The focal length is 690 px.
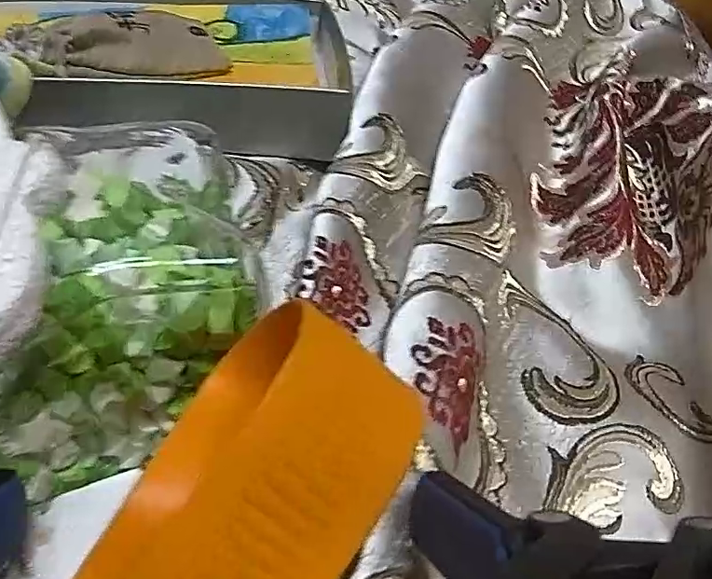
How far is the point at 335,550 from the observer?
0.410 feet

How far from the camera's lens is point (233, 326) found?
18.2cm

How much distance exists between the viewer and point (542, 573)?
3.21 inches

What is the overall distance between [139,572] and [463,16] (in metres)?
0.421

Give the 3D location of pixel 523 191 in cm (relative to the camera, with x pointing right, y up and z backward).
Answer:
(7.5, 4.3, -30.0)

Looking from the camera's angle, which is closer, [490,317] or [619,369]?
[490,317]

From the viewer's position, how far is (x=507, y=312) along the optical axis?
0.244 metres

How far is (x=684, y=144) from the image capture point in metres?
0.300

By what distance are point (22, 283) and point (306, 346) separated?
5.9 centimetres

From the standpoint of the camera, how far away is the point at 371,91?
343 mm

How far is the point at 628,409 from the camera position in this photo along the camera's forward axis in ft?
0.752

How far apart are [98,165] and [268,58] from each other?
0.263m

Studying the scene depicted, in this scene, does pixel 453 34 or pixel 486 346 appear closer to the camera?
pixel 486 346

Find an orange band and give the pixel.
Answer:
(259, 495)

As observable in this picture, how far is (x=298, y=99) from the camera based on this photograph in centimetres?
31.2

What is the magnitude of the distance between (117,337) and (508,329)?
0.135m

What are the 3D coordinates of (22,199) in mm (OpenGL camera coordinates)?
(-71, 20, -137)

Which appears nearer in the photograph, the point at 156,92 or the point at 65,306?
the point at 65,306
